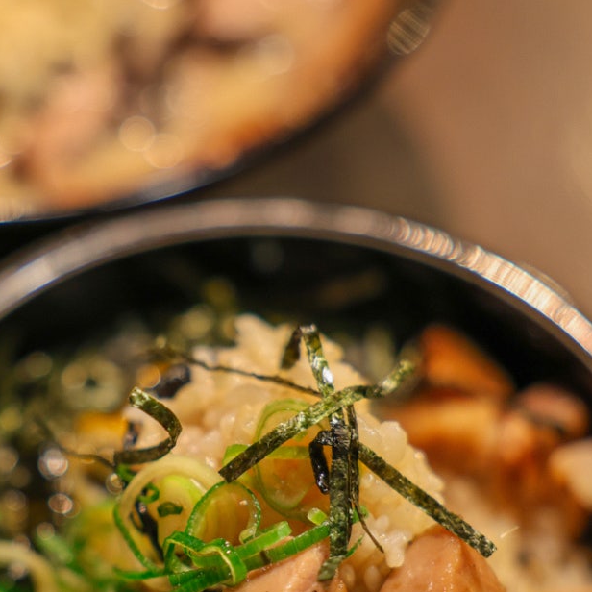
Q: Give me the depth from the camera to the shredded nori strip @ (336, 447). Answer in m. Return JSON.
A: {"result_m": 0.221}
